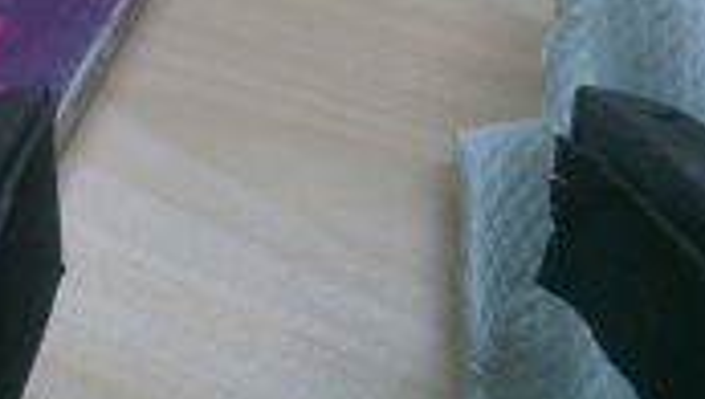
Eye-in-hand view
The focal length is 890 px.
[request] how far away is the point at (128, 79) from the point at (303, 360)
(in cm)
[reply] About 6.4 cm, straight-line.
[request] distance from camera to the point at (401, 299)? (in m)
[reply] Its depth is about 0.156 m.
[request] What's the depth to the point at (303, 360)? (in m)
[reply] About 0.151 m.
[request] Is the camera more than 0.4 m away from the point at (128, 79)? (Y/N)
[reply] N
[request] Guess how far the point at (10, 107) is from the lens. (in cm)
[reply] The depth is 8.7 cm.
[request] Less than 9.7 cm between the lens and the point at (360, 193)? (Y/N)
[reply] N
